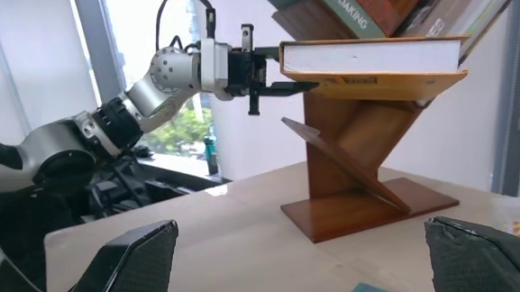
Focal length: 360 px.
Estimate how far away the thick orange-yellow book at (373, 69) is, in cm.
35.0
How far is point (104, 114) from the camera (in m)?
0.456
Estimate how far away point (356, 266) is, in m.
0.479
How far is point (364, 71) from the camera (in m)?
0.351
